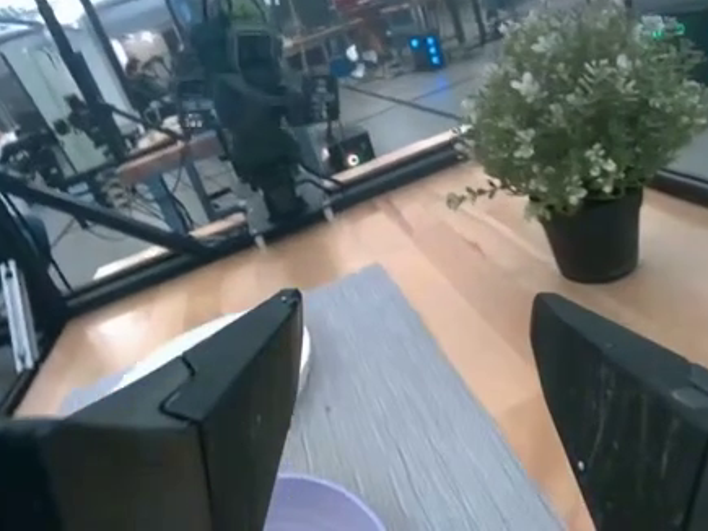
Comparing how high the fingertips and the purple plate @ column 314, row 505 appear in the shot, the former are higher.
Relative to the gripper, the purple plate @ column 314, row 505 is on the left.
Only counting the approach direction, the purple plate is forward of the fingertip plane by 144 mm.
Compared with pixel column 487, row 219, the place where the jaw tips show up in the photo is lower.
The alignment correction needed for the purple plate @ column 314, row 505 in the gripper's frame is 45 mm to the left and 205 mm down.
